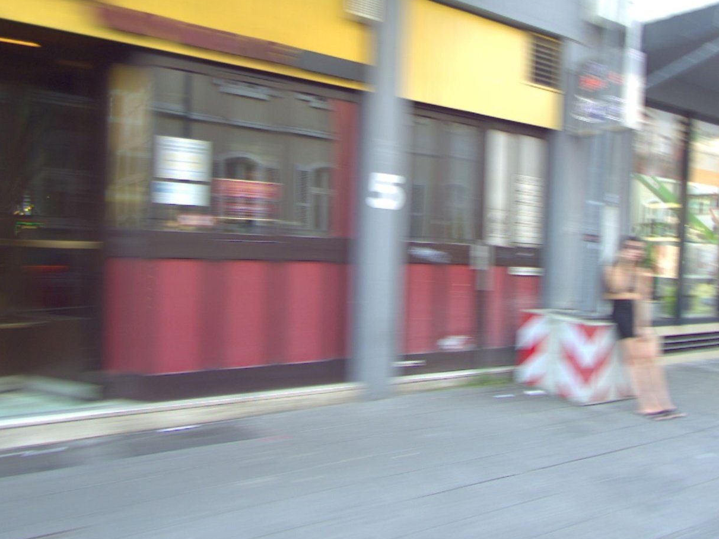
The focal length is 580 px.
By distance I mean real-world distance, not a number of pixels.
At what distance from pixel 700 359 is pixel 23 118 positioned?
26.4 ft

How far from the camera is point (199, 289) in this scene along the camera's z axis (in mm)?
4498

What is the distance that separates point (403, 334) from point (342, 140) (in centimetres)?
186

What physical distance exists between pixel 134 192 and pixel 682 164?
6825mm

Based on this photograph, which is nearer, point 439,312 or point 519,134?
point 439,312

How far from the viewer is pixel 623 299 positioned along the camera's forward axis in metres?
5.54

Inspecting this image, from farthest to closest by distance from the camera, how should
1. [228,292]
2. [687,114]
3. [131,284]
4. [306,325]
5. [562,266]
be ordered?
1. [687,114]
2. [562,266]
3. [306,325]
4. [228,292]
5. [131,284]

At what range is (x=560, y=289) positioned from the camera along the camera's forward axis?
6400mm

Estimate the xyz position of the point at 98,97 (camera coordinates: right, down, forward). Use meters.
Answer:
(-2.36, -1.49, 5.20)

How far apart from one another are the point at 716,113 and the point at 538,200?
12.2 ft

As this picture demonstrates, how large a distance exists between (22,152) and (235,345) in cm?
220

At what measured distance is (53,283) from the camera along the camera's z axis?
6.33 metres

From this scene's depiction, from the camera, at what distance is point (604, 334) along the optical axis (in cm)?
558

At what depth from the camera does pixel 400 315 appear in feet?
18.3

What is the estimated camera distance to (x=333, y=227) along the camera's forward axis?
5149mm

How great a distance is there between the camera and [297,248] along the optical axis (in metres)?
5.00

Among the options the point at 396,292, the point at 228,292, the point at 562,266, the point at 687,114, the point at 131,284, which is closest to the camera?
the point at 131,284

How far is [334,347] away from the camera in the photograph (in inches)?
206

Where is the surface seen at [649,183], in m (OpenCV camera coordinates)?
(5.84, -1.67, 11.92)

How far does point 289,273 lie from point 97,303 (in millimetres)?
1842

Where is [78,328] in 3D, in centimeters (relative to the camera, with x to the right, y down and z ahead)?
(-206, 41, 423)

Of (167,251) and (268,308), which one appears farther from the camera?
(268,308)

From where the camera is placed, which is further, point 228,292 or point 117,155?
point 228,292
